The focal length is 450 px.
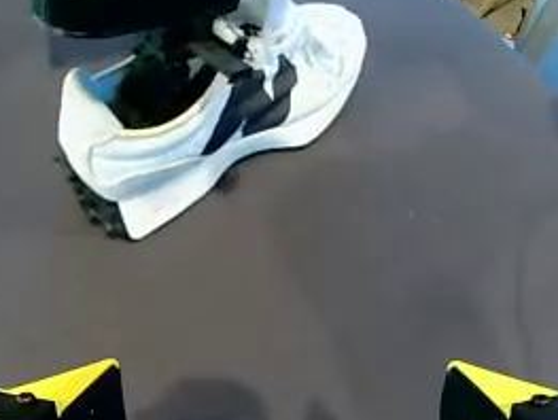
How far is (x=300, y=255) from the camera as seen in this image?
0.321m

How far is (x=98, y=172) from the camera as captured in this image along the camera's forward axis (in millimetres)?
262

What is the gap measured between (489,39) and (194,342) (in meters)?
0.488

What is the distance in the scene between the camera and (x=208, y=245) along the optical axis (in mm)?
319

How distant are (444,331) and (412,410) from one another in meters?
0.063

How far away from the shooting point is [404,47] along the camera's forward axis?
45.7cm

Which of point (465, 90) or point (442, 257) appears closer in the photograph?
point (442, 257)

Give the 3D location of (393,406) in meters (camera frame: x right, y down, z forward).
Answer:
(0.075, 0.130, 0.271)

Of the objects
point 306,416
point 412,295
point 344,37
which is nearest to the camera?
point 306,416

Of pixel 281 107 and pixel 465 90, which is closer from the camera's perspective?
pixel 281 107

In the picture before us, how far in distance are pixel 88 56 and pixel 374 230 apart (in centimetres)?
32.4

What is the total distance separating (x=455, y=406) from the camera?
0.098 m

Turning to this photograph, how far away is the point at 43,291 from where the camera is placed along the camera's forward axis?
0.938ft

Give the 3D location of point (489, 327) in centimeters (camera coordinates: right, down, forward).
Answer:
(15.8, 8.9, 30.4)

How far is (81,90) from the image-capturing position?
0.807ft

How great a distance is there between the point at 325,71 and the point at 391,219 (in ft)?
0.421

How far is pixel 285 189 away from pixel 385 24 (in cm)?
26.3

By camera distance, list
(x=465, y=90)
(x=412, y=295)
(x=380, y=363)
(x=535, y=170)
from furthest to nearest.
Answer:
(x=465, y=90) → (x=535, y=170) → (x=412, y=295) → (x=380, y=363)

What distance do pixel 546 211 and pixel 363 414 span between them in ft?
0.832

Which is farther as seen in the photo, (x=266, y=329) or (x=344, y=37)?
(x=344, y=37)

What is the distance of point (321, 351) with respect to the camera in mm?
287

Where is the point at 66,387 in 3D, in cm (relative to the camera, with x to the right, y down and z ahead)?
(-4.9, 4.1, 8.9)

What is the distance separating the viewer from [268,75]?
1.004ft
